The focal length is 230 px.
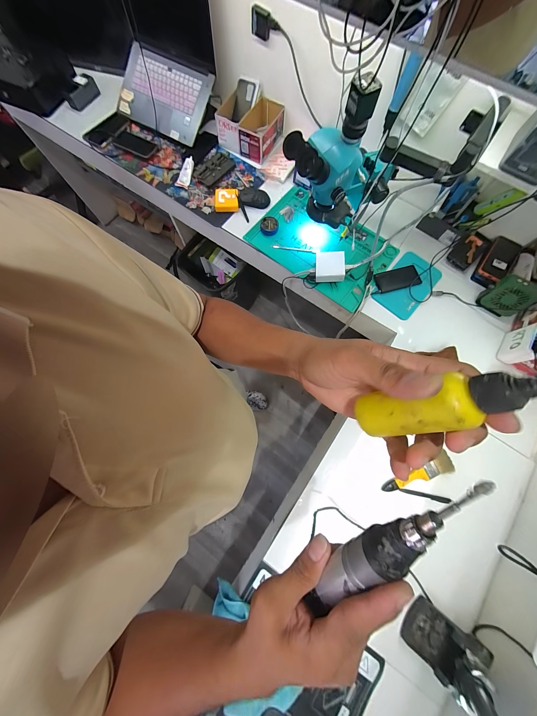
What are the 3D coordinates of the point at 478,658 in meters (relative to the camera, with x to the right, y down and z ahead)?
(0.404, 0.576, 0.443)

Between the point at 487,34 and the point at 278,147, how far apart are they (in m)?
0.591

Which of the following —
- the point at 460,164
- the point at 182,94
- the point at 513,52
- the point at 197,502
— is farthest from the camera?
the point at 182,94

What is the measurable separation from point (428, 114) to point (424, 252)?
0.350 meters

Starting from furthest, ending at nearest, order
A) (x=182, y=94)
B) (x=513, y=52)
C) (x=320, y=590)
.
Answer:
(x=182, y=94)
(x=513, y=52)
(x=320, y=590)

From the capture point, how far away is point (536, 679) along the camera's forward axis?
411 millimetres

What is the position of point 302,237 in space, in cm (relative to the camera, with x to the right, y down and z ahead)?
(11.5, -40.3, 77.4)

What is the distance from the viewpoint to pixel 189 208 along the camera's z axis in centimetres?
78.8

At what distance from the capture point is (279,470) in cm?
132.2

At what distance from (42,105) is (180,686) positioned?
1.484m

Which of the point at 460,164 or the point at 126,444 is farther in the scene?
the point at 460,164

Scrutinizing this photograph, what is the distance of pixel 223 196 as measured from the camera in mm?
775

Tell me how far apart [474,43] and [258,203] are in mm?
663

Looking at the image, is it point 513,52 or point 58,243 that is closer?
point 58,243

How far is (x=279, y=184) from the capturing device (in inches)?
32.38

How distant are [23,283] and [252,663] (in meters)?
0.337

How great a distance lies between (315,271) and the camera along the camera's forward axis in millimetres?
702

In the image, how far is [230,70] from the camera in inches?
30.26

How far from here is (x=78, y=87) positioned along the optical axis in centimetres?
80.7

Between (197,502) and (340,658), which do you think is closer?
(340,658)

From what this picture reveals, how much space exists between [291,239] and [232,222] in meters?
0.209

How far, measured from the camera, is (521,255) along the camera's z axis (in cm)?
70.3

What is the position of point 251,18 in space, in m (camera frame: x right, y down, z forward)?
(-0.044, -0.887, 0.603)
